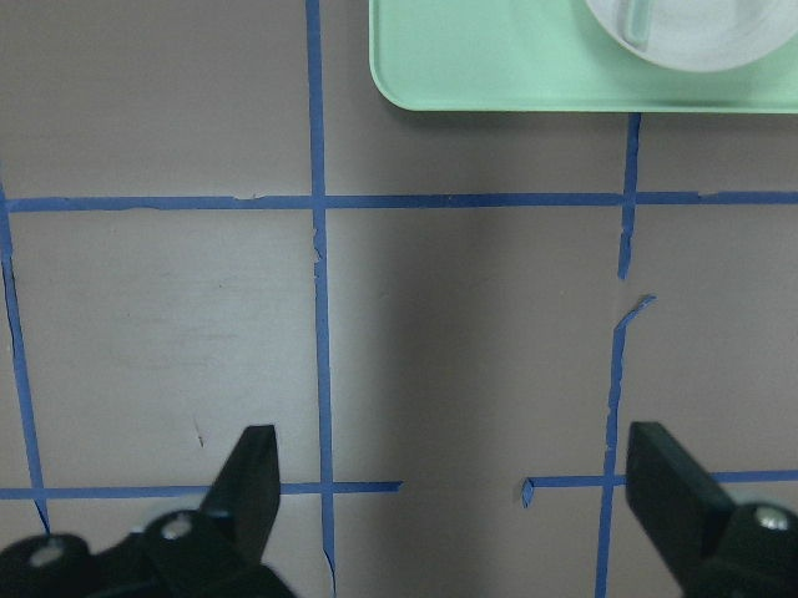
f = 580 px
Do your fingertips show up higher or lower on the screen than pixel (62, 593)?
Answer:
higher
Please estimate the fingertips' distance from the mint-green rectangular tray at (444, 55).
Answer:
33.8 centimetres
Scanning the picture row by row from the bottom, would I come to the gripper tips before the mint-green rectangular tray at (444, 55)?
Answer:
yes
